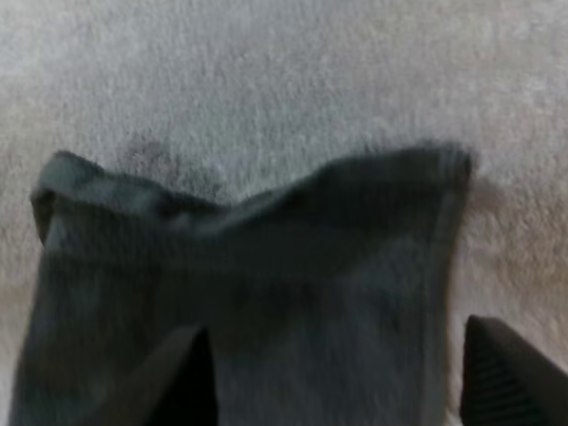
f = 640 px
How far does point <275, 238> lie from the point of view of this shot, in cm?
32.5 cm, roughly.
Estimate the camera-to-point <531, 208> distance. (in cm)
Point <531, 208> sits about 25.9 cm away.
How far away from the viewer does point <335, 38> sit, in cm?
Point <335, 38> sits about 32.6 cm away.
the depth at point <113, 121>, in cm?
Its depth is about 39.5 cm.
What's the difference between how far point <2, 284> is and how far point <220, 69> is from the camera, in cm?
Just about 6.4 cm.
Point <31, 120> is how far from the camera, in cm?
The depth is 43.9 cm.
